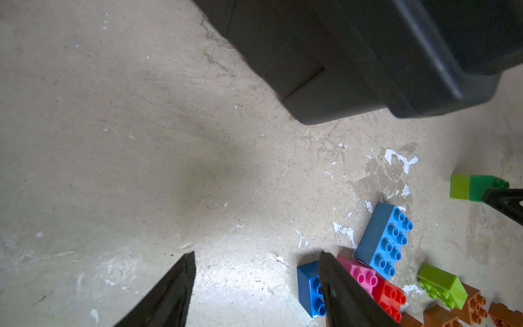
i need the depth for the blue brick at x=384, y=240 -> 18.2 centimeters.
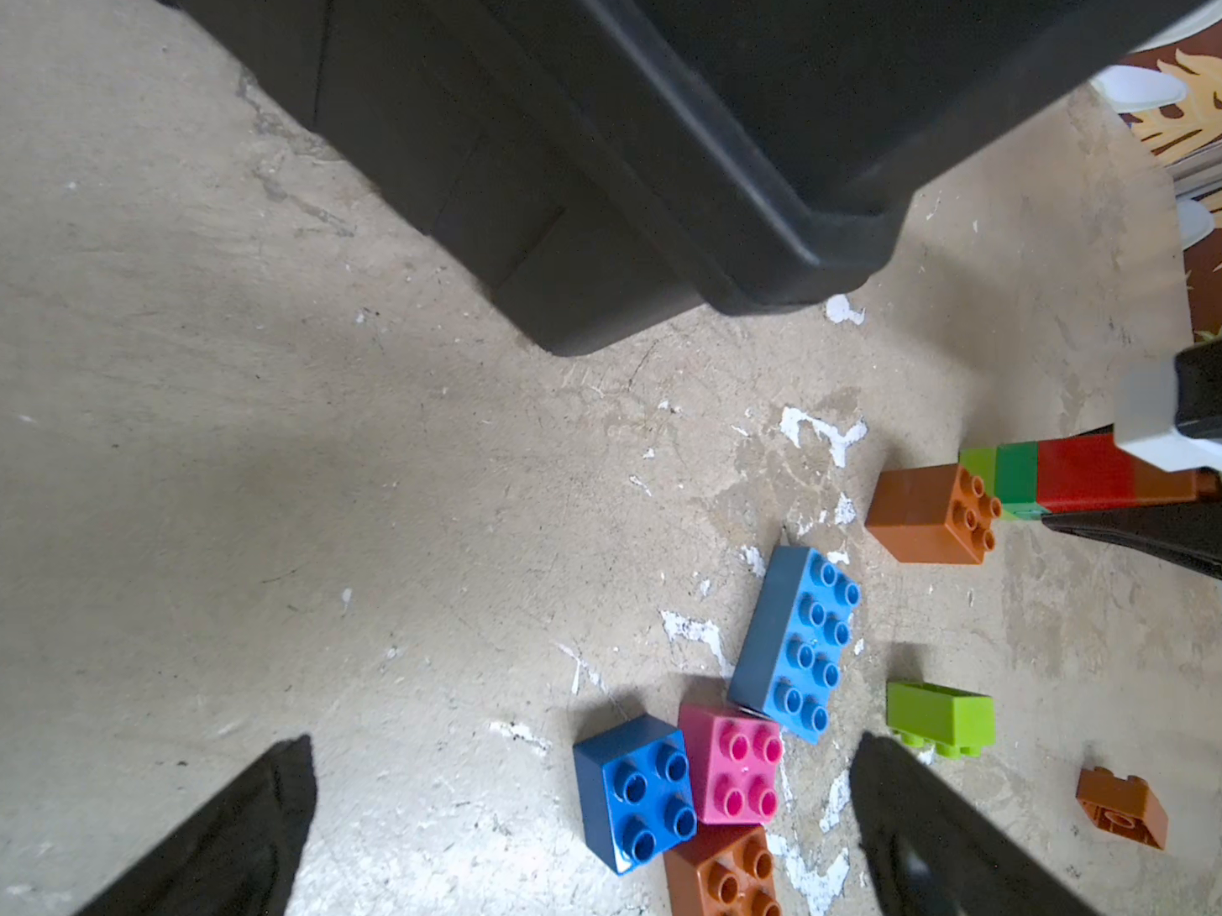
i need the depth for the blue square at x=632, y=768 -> 17.5 centimeters.
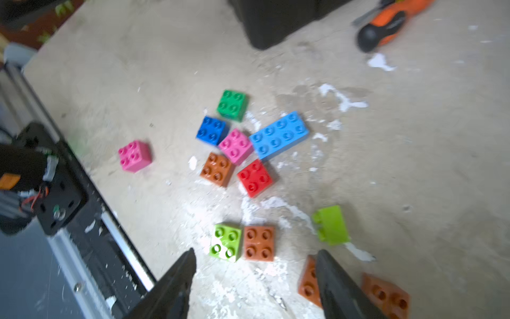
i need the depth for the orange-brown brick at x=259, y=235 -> 19.2 centimeters.
